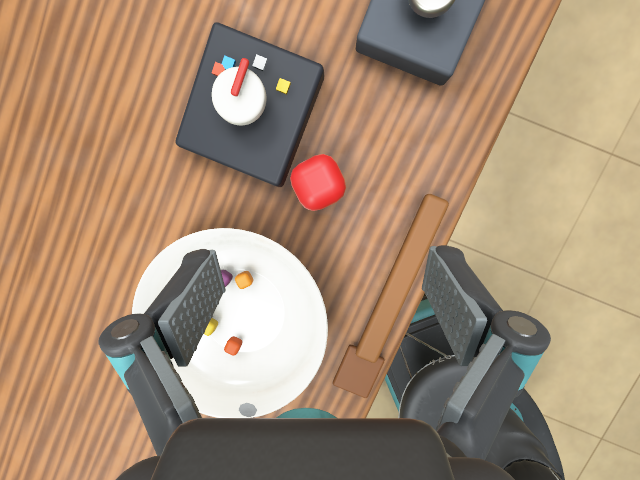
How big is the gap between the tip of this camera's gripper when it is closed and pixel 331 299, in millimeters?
237

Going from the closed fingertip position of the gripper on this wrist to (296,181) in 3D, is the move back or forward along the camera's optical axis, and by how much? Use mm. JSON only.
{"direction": "forward", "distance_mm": 162}

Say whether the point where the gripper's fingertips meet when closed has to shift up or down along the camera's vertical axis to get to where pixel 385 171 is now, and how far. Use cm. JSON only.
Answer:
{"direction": "up", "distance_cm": 9.5}

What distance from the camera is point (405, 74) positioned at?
329 mm

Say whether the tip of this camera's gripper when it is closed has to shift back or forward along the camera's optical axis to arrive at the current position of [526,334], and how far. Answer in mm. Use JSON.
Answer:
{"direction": "back", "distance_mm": 53}

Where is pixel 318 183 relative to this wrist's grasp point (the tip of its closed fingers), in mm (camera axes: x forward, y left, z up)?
(158, 3, 71)

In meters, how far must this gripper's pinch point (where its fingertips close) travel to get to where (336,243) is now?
0.22

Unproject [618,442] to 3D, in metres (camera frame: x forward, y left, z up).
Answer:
(1.146, -1.199, -0.814)

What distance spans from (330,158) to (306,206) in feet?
0.18

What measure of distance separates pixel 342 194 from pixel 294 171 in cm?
5.6

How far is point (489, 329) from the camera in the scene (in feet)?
0.30

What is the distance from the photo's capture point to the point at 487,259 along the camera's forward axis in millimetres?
1088

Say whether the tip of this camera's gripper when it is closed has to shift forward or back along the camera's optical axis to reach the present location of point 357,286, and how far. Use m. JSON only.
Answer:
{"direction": "forward", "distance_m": 0.224}

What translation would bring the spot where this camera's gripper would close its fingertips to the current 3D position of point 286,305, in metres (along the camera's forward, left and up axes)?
(0.222, 0.043, -0.069)

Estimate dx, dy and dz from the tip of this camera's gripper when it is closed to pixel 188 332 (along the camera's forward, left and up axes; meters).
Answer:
(-0.031, 0.049, -0.021)

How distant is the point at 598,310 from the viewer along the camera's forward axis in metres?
1.09

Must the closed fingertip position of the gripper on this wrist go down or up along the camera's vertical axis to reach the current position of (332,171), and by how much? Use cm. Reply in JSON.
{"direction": "up", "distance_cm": 8.4}

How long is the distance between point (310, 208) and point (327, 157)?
56 millimetres

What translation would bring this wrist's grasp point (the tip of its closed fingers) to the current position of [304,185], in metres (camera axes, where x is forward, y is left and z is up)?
(0.160, 0.017, 0.070)

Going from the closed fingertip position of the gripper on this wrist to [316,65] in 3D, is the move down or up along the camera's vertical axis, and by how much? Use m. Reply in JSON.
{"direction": "up", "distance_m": 0.199}
